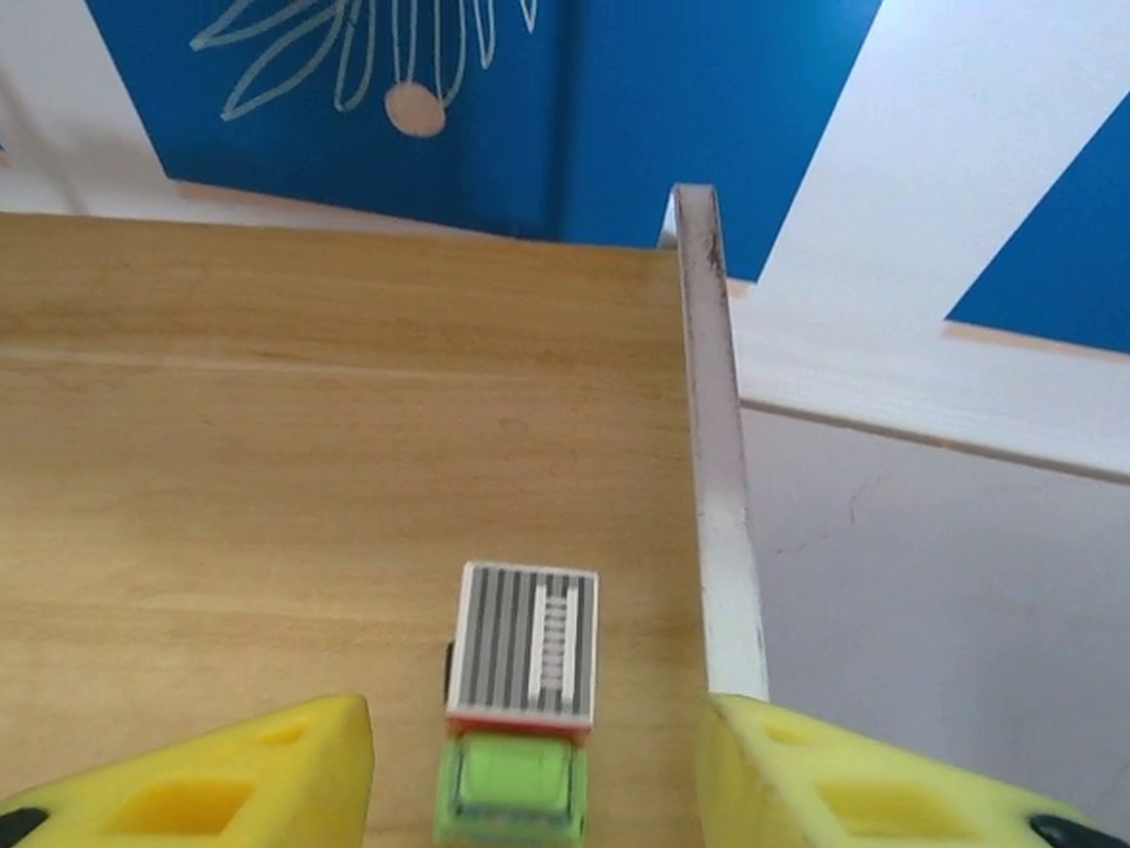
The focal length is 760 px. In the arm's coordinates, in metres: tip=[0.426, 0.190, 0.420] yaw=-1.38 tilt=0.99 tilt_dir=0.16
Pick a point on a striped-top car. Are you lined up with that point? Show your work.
Striped-top car: pixel (521, 654)
Going straight down, the gripper lands at: (521, 776)
Offset right in the image ~ 0.000 m
Offset up in the image ~ 0.020 m
Image right, in the arm's axes = (cos(yaw), sin(yaw)) = (cos(-1.38), sin(-1.38)) = (0.190, -0.982)
Image up, in the arm's axes = (-sin(yaw), cos(yaw)) = (0.982, 0.190)
Move = offset right * image right + offset up * image up = 0.000 * (0.190, -0.982) + 0.020 * (0.982, 0.190) = (0.020, 0.004) m
New position = tip + move = (0.426, 0.190) + (0.020, 0.004) = (0.446, 0.194) m
Distance to move = sqrt(0.020**2 + 0.004**2) = 0.02040 m
Lined up (within 0.02 m)? 0.02040 >= 0.02, so no
